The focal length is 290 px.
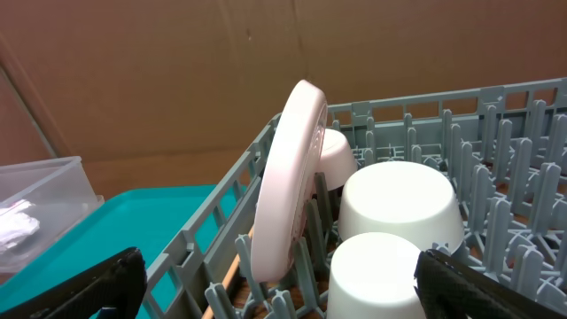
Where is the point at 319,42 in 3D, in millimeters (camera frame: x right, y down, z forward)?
(73, -218, 541)

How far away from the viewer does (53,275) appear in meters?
0.41

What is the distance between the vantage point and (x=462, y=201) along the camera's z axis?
0.34m

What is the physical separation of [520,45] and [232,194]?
1.748 feet

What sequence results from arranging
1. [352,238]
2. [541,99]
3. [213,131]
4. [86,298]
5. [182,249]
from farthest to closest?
[213,131] → [541,99] → [182,249] → [352,238] → [86,298]

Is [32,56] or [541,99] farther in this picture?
[32,56]

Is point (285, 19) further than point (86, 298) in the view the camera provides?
Yes

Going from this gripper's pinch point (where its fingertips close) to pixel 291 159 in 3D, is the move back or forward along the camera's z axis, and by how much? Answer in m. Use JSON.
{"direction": "forward", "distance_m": 0.088}

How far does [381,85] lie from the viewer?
0.55 metres

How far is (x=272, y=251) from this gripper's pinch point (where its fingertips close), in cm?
9.9

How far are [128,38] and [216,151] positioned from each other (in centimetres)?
32.1

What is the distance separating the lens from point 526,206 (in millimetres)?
313

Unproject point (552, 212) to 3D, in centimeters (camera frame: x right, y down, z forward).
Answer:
(26.9, 5.3, 28.2)

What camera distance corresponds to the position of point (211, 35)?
0.59 m

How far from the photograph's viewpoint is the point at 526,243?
26.1 centimetres

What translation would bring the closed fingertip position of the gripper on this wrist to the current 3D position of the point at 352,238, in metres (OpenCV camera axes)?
(0.046, 0.017, 0.091)

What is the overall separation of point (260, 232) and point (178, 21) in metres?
0.56

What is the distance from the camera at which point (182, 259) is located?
26.0 cm

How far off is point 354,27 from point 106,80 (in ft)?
1.99

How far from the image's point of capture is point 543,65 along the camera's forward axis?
0.46m

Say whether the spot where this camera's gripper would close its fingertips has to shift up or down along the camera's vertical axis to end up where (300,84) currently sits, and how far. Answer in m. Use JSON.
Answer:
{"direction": "up", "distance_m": 0.092}

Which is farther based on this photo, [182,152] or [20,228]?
[182,152]

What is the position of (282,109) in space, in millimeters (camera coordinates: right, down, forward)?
(3, -106, 624)

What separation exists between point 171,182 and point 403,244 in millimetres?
533

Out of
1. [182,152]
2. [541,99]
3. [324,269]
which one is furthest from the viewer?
[182,152]

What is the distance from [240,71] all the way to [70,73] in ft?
1.57

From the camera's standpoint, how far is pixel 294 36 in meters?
0.55
